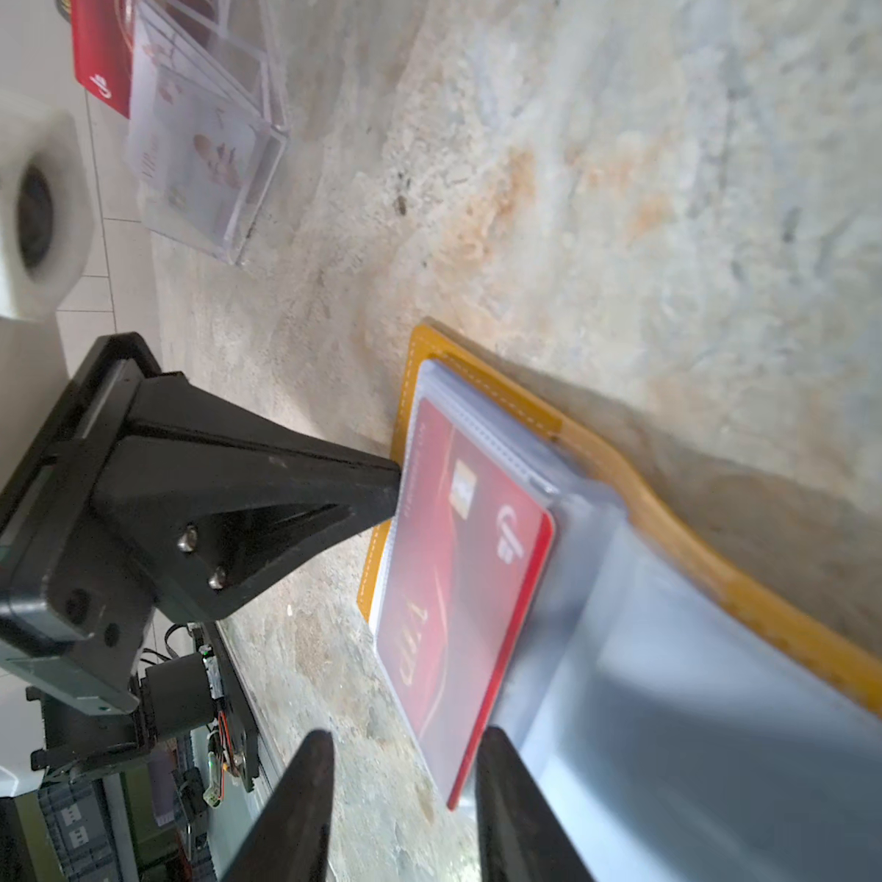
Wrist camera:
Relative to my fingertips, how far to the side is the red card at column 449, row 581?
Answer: Estimate: 0.014 meters right.
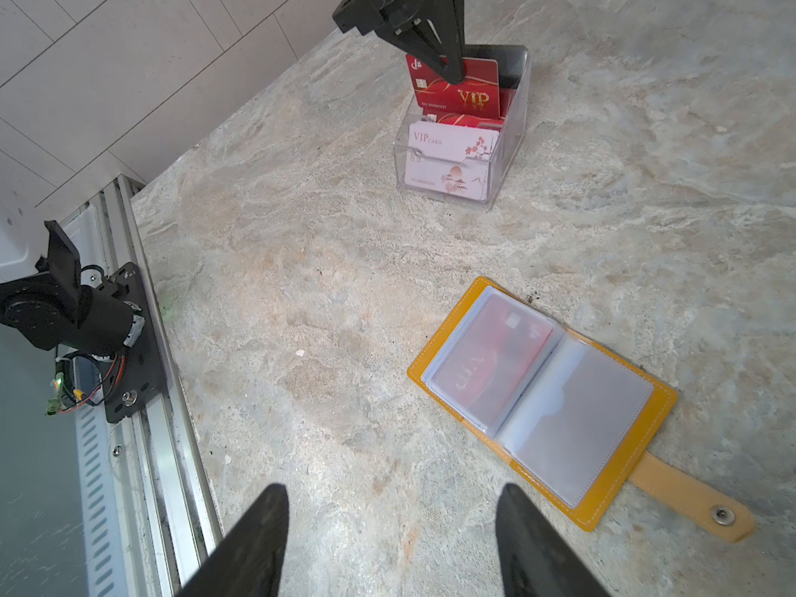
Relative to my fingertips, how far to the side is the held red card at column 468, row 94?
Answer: Estimate: 0.082 meters right.
